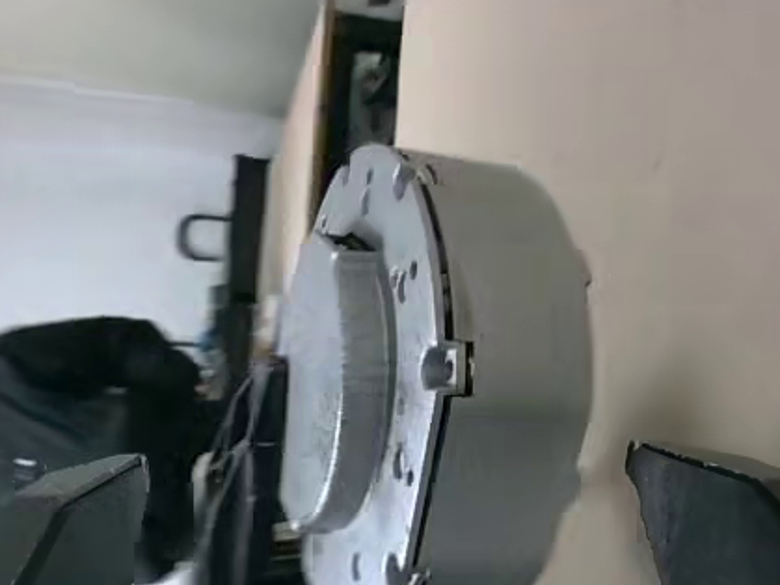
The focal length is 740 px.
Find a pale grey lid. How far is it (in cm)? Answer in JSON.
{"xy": [350, 414], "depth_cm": 11.2}
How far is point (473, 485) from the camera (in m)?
0.101
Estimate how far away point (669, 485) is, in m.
0.094
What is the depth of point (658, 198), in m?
0.233
